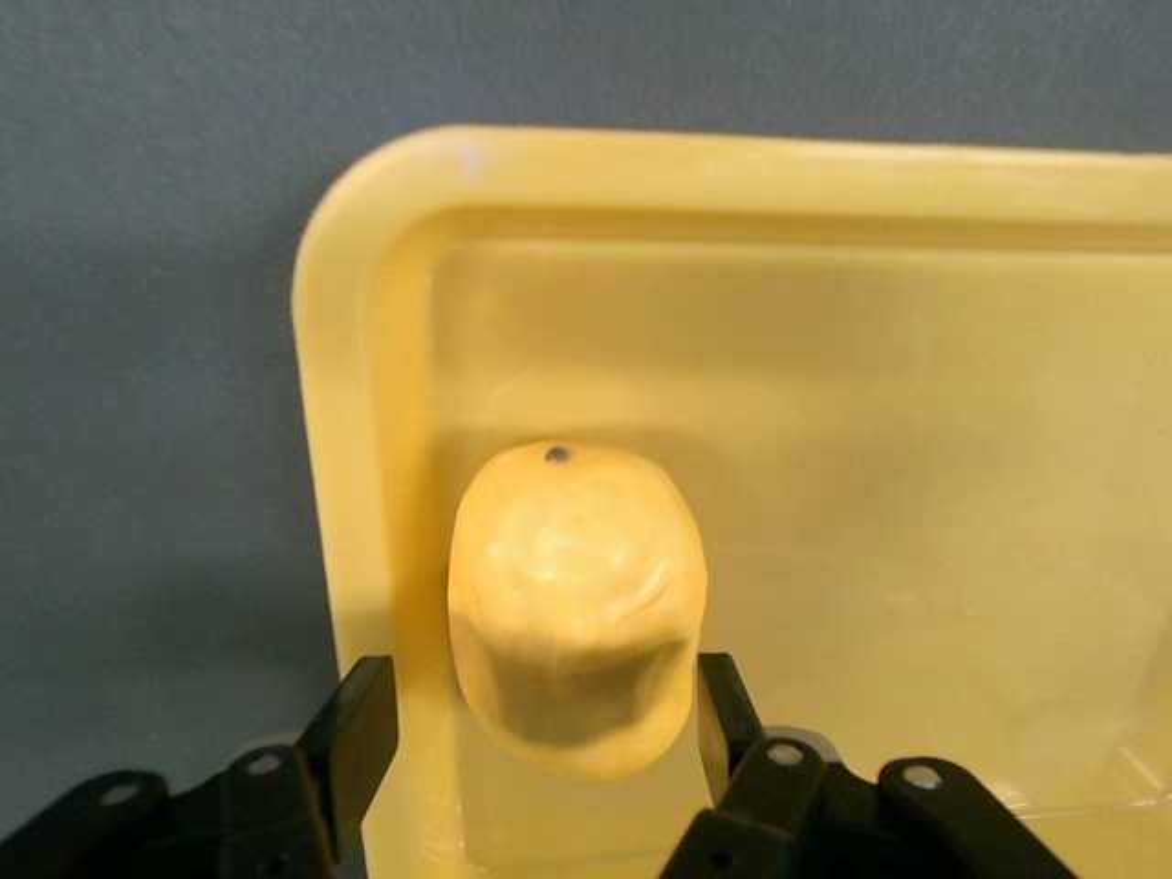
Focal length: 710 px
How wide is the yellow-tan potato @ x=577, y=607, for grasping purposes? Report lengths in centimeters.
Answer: 5.8 centimeters.
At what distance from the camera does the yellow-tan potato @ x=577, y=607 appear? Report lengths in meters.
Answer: 0.147 meters.
